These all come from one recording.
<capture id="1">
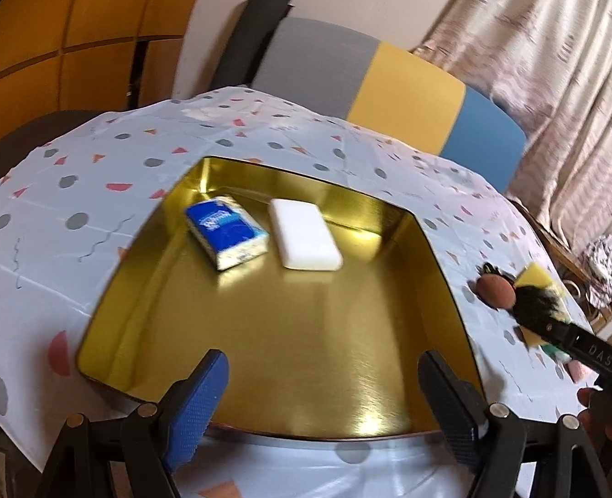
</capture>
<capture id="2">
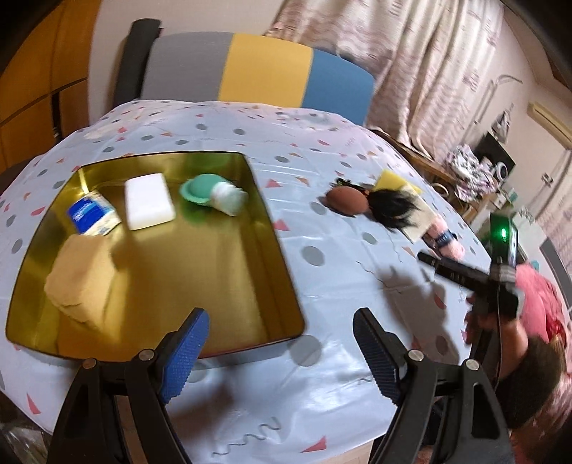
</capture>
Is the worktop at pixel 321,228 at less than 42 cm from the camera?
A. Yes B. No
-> A
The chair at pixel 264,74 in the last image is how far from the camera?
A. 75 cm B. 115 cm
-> A
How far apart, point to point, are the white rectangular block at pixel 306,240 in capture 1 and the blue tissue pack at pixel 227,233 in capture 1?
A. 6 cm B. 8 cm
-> B
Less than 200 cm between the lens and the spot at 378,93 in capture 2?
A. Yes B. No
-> A
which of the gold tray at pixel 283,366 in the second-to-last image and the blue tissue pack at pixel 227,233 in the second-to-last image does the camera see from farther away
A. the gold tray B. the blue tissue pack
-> B
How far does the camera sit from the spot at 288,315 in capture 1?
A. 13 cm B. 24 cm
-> B
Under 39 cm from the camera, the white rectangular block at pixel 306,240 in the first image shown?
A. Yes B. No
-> A
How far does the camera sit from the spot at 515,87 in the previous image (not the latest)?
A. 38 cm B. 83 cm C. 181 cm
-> B
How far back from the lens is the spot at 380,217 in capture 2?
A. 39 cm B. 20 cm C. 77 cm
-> A
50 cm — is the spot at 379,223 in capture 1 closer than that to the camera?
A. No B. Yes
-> B
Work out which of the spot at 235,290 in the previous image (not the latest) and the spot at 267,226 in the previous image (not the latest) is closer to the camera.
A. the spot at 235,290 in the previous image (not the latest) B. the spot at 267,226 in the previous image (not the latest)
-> A
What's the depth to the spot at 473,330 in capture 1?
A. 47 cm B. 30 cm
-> B
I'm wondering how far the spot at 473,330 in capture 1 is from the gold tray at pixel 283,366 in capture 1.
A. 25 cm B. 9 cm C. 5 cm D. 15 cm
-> A
